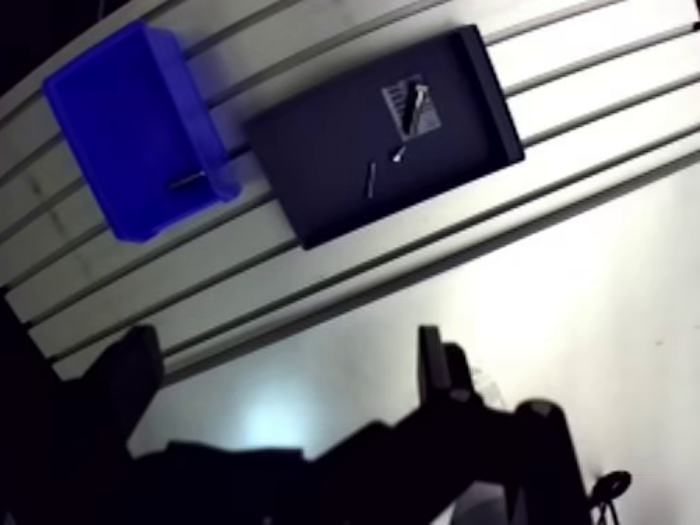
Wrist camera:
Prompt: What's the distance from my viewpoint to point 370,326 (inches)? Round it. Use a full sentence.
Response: Measured from the camera, point 370,326 is 20 inches away.

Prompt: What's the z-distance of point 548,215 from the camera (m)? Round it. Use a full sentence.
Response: In camera coordinates, point 548,215 has a depth of 0.49 meters.

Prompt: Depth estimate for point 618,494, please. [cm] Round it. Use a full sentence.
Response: Measured from the camera, point 618,494 is 60 centimeters away.

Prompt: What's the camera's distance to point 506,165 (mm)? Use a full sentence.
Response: The z-distance from the camera to point 506,165 is 438 millimeters.

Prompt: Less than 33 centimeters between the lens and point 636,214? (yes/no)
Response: No

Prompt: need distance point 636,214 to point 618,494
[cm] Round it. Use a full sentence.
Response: distance from point 636,214 to point 618,494 is roughly 39 centimeters

